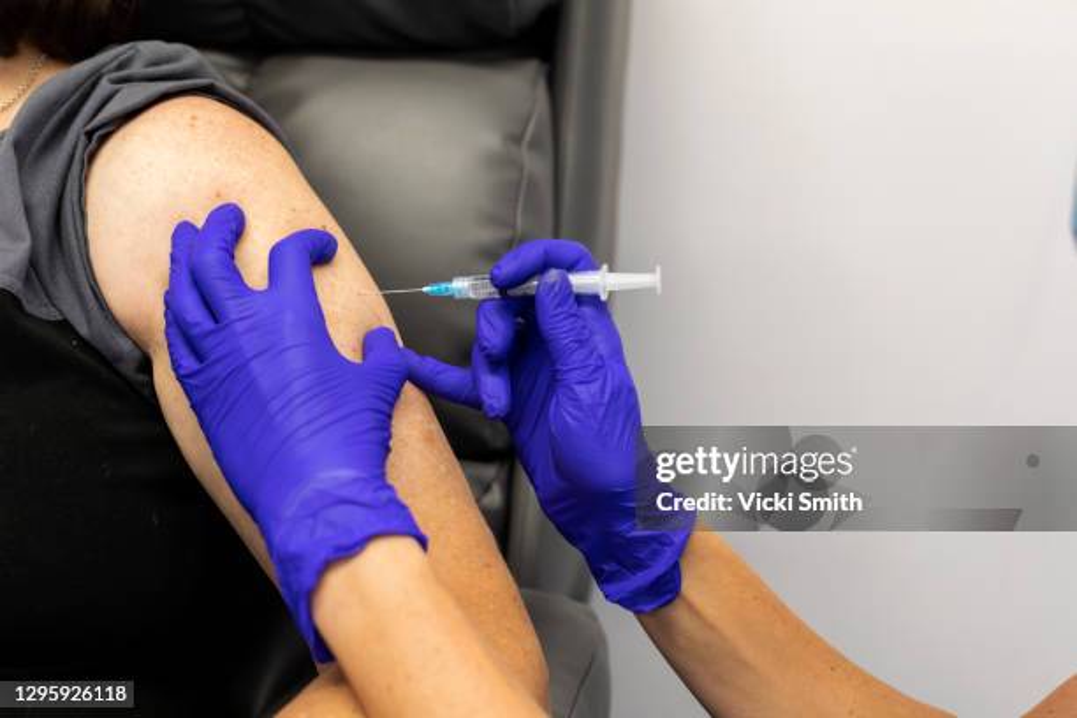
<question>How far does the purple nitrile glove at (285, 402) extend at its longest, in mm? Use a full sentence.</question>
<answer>Physically, the purple nitrile glove at (285, 402) is about 202 millimetres in length.</answer>
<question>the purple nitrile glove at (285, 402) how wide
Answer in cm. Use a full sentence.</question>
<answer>The real width of the purple nitrile glove at (285, 402) is roughly 9.2 centimetres.</answer>
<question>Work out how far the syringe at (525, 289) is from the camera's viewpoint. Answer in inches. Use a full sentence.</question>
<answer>The syringe at (525, 289) has a depth from the camera of 31.3 inches.</answer>
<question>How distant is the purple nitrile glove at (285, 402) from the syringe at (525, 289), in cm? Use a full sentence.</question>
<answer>Measured point to point, the syringe at (525, 289) and the purple nitrile glove at (285, 402) are 14.4 centimetres apart.</answer>
